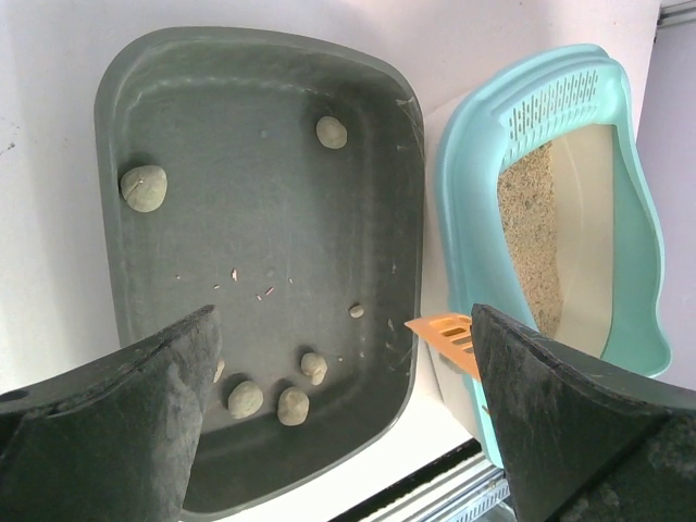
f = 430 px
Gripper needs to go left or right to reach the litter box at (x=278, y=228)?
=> Left, as far as I can tell.
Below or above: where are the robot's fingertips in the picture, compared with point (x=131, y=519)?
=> The robot's fingertips appear above point (x=131, y=519) in the picture.
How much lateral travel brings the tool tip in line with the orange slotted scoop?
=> 5.7 cm to the right, approximately.
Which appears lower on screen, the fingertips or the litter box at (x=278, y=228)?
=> In the 2D image, the fingertips appear lower than the litter box at (x=278, y=228).
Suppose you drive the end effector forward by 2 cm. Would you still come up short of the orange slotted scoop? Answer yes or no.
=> yes
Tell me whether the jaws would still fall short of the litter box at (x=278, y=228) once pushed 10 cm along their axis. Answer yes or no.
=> yes
